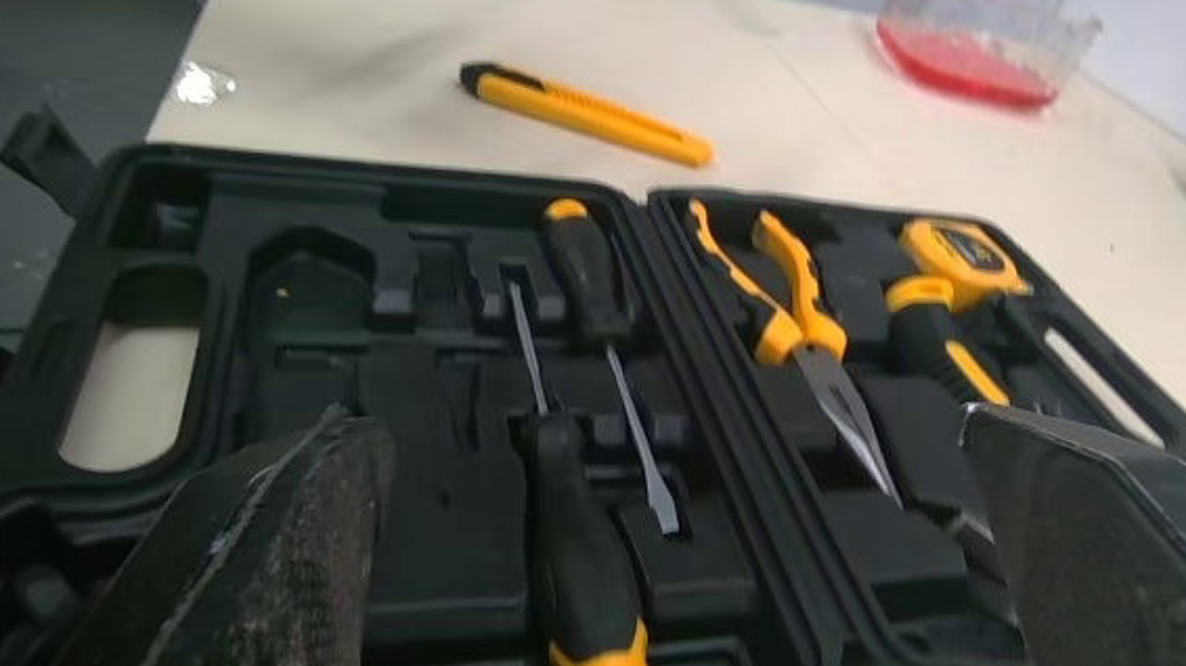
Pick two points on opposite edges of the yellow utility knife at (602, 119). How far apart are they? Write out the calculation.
Actual span ≈ 14.6 cm
Edge pixels: (462, 75), (714, 154)
Span in the image = √((714 - 462)² + (154 - 75)²) = 264 px
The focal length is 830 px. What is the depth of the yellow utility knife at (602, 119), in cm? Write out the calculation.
Distance from the camera = focal length · actual span / span in the image = 830 · 14.6 / 264 = 45.9 cm
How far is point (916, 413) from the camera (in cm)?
27.6
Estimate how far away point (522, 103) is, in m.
0.449
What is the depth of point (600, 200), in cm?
34.0
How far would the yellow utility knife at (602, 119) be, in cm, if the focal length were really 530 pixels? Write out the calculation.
Distance from the camera = focal length · actual span / span in the image = 530 · 14.6 / 264 = 29.3 cm
